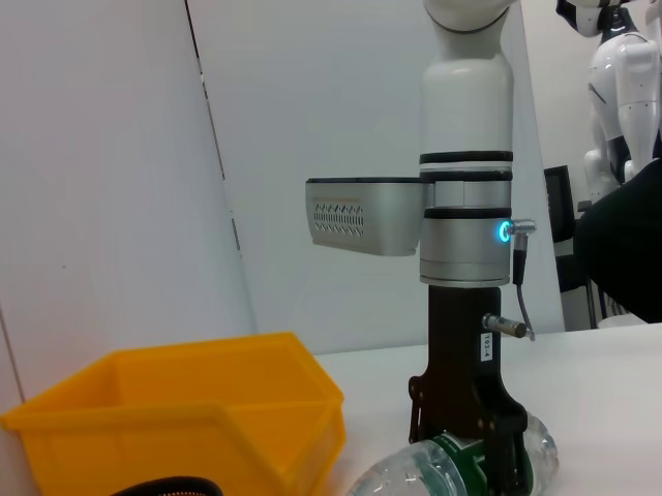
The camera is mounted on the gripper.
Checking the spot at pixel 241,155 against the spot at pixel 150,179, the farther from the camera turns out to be the spot at pixel 241,155.
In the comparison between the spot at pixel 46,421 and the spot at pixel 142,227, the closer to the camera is the spot at pixel 46,421.
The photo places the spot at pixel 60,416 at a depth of 435mm.
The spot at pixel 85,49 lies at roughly 591mm from the camera.
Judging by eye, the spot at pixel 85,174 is 567mm from the camera.
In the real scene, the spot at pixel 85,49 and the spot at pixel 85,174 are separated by 122mm, point to point.
